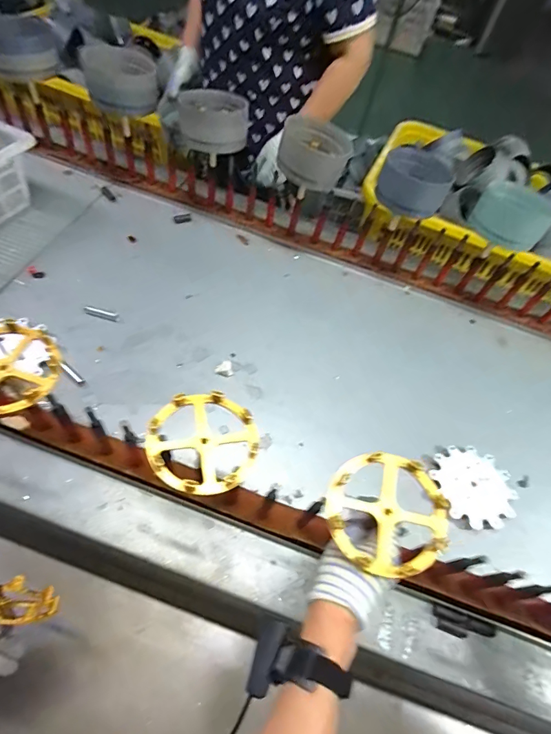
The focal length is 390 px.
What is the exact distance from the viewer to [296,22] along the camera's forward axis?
3.221ft

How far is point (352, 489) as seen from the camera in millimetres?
407

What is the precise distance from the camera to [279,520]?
1.829 ft

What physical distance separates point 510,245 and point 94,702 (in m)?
1.078

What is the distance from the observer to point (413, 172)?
81.1cm

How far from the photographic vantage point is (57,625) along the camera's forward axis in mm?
594

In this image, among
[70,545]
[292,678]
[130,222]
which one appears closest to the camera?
[292,678]

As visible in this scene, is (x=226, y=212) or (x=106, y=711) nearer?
(x=106, y=711)

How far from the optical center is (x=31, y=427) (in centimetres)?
58.7

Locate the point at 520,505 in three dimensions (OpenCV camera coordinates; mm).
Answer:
(427, 249, 667)

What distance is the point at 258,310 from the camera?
839 mm

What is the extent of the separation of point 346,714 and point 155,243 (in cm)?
98.7

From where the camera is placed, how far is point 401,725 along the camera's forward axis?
573mm

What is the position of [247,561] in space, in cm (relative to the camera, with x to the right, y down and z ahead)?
(-4.2, 28.8, 54.0)

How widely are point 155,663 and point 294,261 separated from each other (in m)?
0.841

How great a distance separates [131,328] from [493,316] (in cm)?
78.2

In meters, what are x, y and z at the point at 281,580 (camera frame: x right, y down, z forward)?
(0.009, 0.311, 0.529)

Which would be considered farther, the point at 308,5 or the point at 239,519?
the point at 308,5

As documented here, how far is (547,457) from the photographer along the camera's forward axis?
29.13 inches

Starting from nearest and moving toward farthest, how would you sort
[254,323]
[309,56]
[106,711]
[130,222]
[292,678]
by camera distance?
[292,678] < [106,711] < [254,323] < [130,222] < [309,56]

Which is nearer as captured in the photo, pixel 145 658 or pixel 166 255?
pixel 145 658

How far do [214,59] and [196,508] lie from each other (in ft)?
3.579

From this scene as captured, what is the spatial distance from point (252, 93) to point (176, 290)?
1.983 ft
